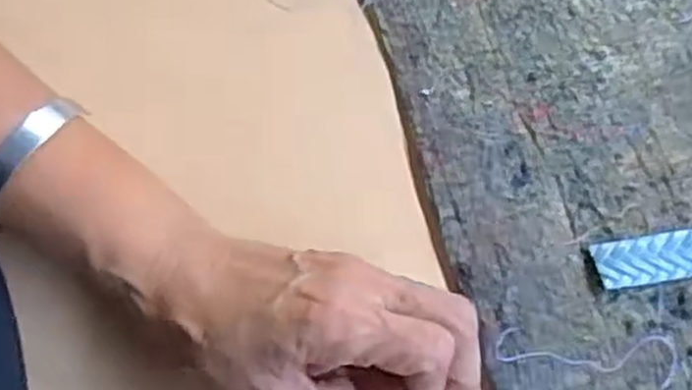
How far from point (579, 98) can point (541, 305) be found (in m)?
0.093

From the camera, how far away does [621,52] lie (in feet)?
1.127

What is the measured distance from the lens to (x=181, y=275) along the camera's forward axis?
0.918 ft

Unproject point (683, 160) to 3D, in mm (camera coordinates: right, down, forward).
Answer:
(147, -16, 330)

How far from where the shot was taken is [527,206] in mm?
325

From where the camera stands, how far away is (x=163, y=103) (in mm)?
385

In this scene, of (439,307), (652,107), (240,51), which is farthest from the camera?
(240,51)

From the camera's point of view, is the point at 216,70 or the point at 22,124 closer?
the point at 22,124

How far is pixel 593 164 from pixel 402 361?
0.133 m

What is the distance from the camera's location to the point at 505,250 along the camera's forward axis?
320 millimetres

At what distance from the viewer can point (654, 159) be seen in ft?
1.081

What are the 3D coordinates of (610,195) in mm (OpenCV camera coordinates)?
(112, 0, 325)

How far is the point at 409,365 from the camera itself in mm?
254

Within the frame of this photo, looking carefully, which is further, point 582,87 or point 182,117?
point 182,117

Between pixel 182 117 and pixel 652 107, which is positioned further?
pixel 182 117

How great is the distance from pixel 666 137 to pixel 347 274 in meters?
0.164

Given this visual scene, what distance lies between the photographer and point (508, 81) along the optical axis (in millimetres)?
340

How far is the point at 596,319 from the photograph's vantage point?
0.312m

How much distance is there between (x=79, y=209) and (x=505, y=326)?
6.67 inches

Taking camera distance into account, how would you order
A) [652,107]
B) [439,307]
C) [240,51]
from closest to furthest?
[439,307] < [652,107] < [240,51]

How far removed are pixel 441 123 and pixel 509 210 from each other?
4.8 cm

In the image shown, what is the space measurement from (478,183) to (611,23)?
0.103m

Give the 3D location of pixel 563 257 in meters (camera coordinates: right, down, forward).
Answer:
(0.090, 0.025, 0.318)
